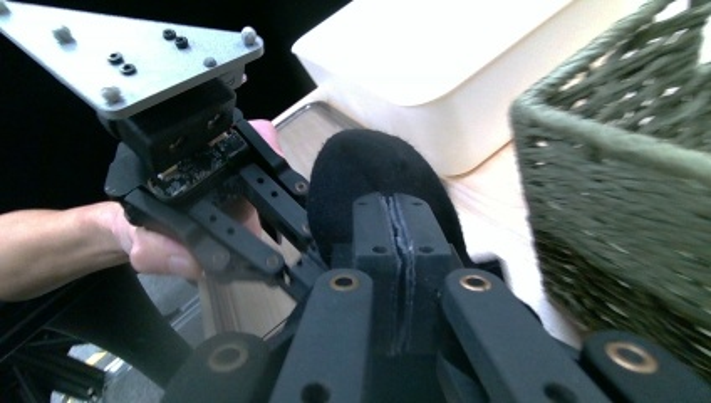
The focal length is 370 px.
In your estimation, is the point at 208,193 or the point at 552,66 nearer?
the point at 208,193

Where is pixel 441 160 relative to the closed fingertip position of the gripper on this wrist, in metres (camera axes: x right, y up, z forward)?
(0.054, 0.035, 0.150)

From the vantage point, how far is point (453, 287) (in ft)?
0.228

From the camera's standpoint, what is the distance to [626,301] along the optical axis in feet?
0.432

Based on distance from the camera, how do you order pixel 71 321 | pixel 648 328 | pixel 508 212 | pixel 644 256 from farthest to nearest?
pixel 71 321 > pixel 508 212 > pixel 648 328 > pixel 644 256

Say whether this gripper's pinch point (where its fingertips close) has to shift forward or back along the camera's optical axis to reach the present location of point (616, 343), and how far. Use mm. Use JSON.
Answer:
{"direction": "back", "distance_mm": 57}

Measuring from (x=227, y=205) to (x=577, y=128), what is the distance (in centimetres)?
15.7

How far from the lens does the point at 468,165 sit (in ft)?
0.873

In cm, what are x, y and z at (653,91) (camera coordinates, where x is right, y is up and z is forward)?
(11.8, 4.3, 14.3)

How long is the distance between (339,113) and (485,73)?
229 millimetres

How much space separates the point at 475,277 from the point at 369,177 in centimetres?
5.6

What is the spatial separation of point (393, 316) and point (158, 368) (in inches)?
19.91

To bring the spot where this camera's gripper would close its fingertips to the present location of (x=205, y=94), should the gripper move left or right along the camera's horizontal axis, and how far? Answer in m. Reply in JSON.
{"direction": "left", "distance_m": 0.072}

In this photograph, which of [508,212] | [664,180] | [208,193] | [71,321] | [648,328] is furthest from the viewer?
[71,321]

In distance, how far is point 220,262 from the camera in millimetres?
153

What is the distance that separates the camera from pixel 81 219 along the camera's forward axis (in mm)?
253

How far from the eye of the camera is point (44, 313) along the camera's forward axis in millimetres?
357

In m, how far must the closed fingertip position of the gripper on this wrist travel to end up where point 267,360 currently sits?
0.064

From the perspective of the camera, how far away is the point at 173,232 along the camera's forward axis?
0.157 m

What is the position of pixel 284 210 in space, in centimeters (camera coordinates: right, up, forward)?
(-3.3, -0.5, 17.2)

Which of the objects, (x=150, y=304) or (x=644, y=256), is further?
(x=150, y=304)

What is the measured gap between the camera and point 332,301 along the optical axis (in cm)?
6.4

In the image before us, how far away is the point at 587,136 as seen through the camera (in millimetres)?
98

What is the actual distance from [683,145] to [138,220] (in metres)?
0.260

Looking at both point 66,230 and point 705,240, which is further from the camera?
point 66,230

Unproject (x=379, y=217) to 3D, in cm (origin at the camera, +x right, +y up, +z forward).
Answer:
(0.6, -0.5, 9.4)

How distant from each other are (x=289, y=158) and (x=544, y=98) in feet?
1.082
